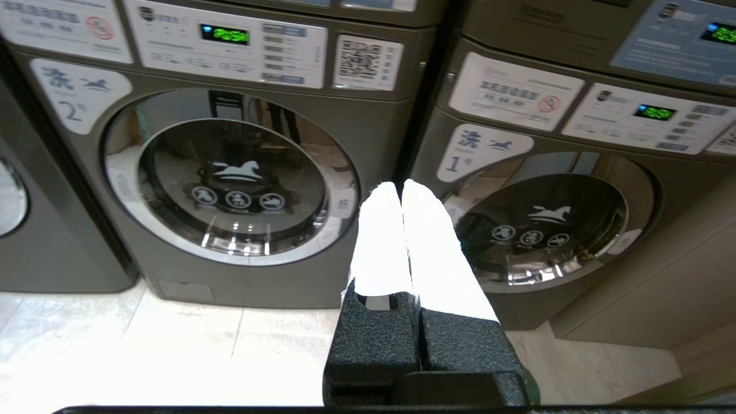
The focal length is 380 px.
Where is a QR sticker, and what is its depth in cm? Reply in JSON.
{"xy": [369, 56], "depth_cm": 59.6}
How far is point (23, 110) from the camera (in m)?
0.695
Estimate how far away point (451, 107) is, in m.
0.662
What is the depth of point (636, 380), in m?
1.348
